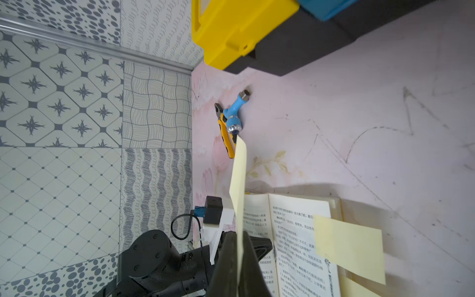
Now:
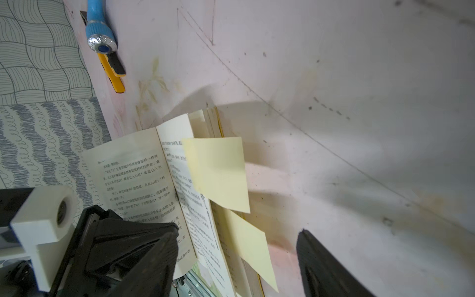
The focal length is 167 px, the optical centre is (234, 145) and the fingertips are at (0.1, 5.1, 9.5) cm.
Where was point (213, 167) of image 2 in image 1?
[350, 244]
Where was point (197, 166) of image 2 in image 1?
[330, 238]
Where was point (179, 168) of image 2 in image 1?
[296, 232]
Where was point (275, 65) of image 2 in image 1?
[403, 191]
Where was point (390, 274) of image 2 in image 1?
out of view
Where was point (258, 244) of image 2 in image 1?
out of view
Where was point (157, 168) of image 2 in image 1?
[263, 225]
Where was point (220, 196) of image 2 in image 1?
[354, 267]
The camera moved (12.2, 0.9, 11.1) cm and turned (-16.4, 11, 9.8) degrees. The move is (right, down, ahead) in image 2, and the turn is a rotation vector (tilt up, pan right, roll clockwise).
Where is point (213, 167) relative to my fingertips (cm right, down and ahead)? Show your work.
In image 1: (350, 244)
Lens distortion: small
With the camera's turn undone = (350, 244) rotated by (16.4, -11, -9.8) degrees = (308, 167)
Disparity in x = 308 − 213 = 95 px
Pixels from centre = 308 − 234 = 74 px
Depth = (focal length × move right − pixels from centre × move ahead) ÷ disparity = (167 × 12.2 − 74 × 11.1) ÷ 95 = (2037.4 − 821.4) ÷ 95 = 1216 ÷ 95 = 12.8 cm
Right of the camera = (x − centre x) × depth ÷ focal length = (213 − 234) × 12.8 ÷ 167 = -1.6 cm
Down from the camera = (y − centre y) × depth ÷ focal length = (167 − 145) × 12.8 ÷ 167 = 1.7 cm
Offset = (right, down, depth) − fingertips = (-1.6, 1.7, 12.8) − (0.1, 5.1, 9.5) = (-1.7, -3.4, 3.3) cm
Would closing now pinch that exact spot? no
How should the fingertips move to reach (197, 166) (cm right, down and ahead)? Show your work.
In image 1: (330, 238)
Lens distortion: small
With the camera's turn undone = (330, 238) rotated by (16.4, -11, -9.8) degrees = (293, 166)
Disparity in x = 293 − 197 = 96 px
Pixels from centre = 293 − 234 = 59 px
Depth = (focal length × move right − pixels from centre × move ahead) ÷ disparity = (167 × 12.2 − 59 × 11.1) ÷ 96 = (2037.4 − 654.9) ÷ 96 = 1382.5 ÷ 96 = 14.4 cm
Right of the camera = (x − centre x) × depth ÷ focal length = (197 − 234) × 14.4 ÷ 167 = -3.2 cm
Down from the camera = (y − centre y) × depth ÷ focal length = (166 − 145) × 14.4 ÷ 167 = 1.8 cm
Offset = (right, down, depth) − fingertips = (-3.2, 1.8, 14.4) − (0.1, 5.1, 9.5) = (-3.3, -3.3, 4.9) cm
Would closing now pinch that exact spot? no
